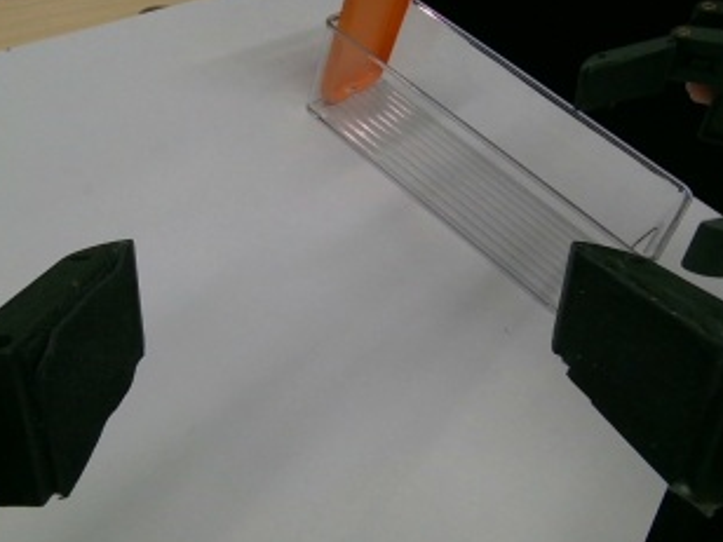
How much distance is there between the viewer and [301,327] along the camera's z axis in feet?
0.947

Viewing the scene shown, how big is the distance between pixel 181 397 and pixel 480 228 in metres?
0.240

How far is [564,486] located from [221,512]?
183 millimetres

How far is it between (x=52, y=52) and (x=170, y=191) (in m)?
0.154

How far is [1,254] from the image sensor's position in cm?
25.4

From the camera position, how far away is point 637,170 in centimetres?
40.3

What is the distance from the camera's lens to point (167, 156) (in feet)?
1.079

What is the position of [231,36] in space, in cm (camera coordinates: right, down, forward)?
(-11.2, -20.1, 42.5)

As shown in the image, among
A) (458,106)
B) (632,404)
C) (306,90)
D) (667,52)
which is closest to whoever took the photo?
(632,404)

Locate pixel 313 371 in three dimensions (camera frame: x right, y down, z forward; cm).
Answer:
(-2.7, 5.5, 27.5)

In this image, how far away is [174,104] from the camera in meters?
0.358

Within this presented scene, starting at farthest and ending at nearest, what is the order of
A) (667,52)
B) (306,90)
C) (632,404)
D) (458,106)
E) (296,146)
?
(458,106) → (306,90) → (296,146) → (667,52) → (632,404)

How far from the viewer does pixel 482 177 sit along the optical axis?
417mm

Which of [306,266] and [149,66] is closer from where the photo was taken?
[306,266]

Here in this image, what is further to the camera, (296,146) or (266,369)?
(296,146)

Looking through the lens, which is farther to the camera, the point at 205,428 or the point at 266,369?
the point at 266,369

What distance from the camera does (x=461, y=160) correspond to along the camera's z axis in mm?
421

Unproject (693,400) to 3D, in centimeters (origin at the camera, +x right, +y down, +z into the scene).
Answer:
(4.4, 1.7, 7.2)

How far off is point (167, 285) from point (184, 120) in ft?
0.455

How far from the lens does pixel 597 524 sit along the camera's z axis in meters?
0.280

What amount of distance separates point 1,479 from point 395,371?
0.240 metres

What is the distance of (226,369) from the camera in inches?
10.26

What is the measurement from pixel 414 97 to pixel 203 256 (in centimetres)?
17.0
